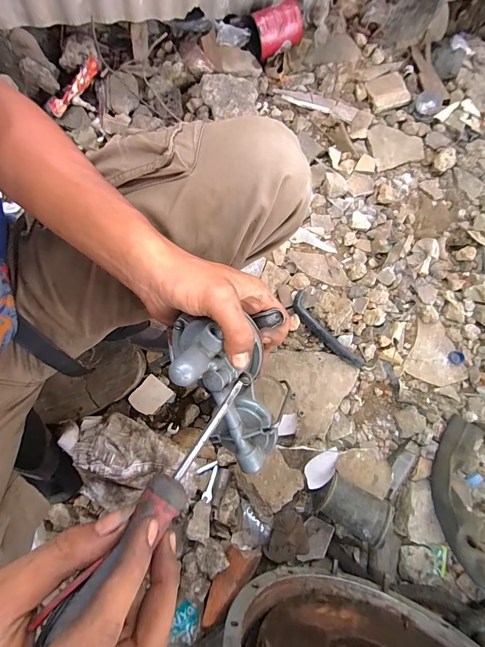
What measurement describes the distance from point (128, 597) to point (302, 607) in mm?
412

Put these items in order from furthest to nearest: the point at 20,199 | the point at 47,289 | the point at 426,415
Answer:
the point at 426,415 → the point at 47,289 → the point at 20,199

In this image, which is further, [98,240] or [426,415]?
[426,415]

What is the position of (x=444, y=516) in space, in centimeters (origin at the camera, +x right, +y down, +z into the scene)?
(35.5, 33.9, 52.4)

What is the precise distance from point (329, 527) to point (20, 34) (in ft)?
3.891

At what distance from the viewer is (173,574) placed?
16.1cm

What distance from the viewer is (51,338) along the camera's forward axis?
368mm

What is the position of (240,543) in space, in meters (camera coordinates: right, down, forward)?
(-0.004, 0.402, 0.547)

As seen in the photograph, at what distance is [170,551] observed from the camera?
169 millimetres

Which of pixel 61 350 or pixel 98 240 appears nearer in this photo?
pixel 98 240

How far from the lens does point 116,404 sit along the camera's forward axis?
1.960 feet

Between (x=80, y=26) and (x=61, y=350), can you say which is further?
(x=80, y=26)

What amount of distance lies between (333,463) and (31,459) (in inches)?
21.39

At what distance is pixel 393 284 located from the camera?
699 millimetres

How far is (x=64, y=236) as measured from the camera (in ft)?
0.878

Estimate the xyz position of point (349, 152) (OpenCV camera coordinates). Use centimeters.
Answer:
(26.7, -42.5, 75.0)

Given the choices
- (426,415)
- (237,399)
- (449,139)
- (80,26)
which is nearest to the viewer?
(237,399)

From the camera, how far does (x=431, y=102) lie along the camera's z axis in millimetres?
767

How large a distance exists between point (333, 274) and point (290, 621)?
60.9cm

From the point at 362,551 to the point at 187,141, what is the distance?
2.316 ft

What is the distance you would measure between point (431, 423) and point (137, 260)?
665 mm

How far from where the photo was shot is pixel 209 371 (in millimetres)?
223

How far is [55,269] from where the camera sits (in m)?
0.324
